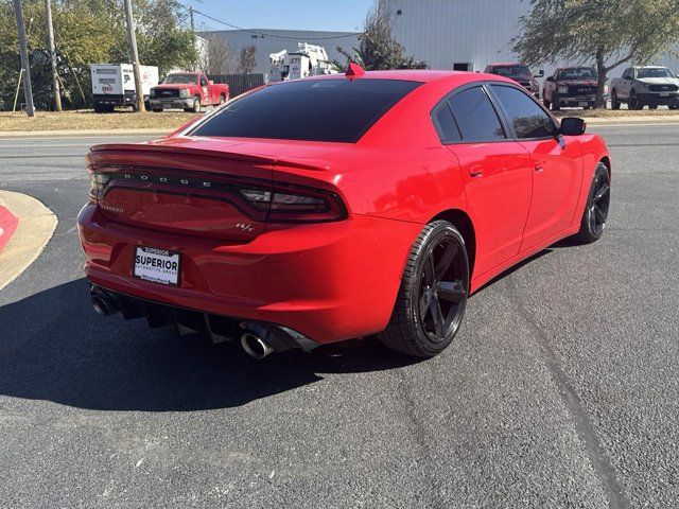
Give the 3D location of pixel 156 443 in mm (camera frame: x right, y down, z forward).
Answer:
(-819, 847, 2758)

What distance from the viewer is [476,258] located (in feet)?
12.7

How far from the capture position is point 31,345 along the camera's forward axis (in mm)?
3834

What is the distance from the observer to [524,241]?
4.49 m

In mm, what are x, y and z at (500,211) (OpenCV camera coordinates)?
(1042, -278, 3996)

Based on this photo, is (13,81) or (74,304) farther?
(13,81)

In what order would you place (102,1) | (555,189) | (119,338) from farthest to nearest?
1. (102,1)
2. (555,189)
3. (119,338)

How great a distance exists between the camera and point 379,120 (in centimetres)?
344

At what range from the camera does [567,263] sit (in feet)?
17.4

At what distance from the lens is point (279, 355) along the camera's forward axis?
12.0ft

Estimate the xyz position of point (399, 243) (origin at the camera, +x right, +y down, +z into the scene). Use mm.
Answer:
(300, -56, 3088)

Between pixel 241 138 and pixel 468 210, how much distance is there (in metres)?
1.39

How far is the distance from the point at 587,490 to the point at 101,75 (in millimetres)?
34136

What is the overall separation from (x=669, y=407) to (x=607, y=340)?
807 millimetres

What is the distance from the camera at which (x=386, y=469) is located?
2.55 meters

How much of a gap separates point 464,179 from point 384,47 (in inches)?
1264

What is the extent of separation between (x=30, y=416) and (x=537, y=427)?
2.43 m

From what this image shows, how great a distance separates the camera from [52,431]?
9.46 ft

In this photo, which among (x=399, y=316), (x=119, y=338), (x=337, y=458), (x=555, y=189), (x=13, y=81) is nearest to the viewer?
(x=337, y=458)

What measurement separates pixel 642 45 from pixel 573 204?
2289cm

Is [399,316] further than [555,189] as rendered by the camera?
No

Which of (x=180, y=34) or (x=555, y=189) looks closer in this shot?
(x=555, y=189)

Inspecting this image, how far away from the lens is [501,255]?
13.8 feet
